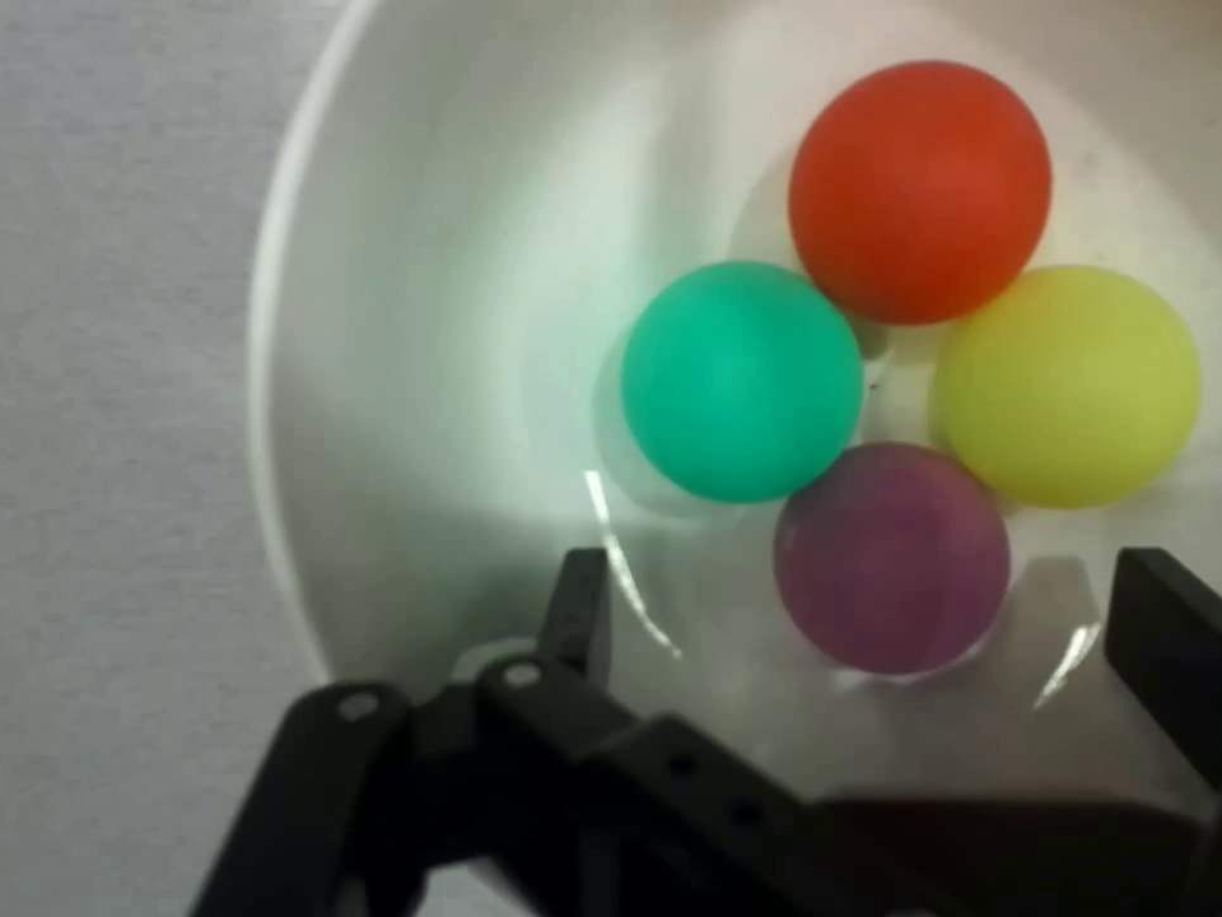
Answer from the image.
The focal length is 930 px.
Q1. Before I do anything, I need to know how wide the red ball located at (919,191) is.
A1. The physical width of the red ball located at (919,191) comes out to 3.9 cm.

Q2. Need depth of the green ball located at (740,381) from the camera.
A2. The camera sees the green ball located at (740,381) at a depth of 14.1 cm.

